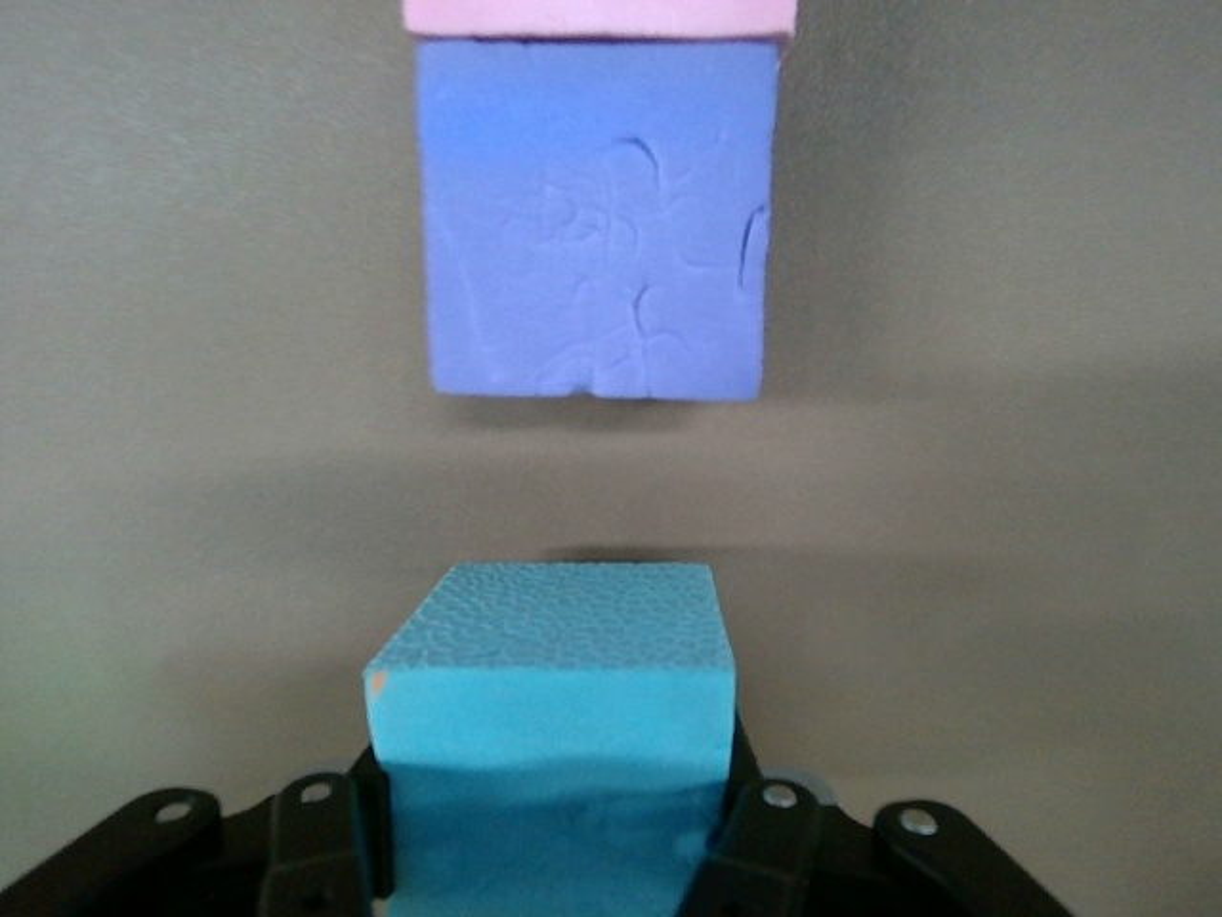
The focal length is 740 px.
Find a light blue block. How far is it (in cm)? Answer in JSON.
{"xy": [548, 702], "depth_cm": 11.4}
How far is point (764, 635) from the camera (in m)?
0.203
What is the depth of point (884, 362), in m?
0.181
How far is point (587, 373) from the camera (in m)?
0.130
